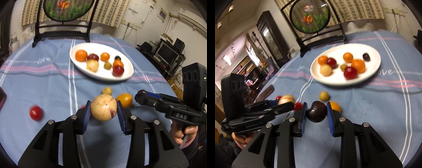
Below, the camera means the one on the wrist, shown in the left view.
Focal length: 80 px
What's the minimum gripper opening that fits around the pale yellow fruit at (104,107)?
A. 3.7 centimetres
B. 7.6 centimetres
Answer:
A
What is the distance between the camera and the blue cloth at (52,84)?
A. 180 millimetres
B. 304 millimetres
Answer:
A
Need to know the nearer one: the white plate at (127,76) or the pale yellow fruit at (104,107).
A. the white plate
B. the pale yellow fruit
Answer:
B
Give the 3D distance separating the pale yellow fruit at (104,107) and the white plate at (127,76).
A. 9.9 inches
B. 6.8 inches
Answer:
B
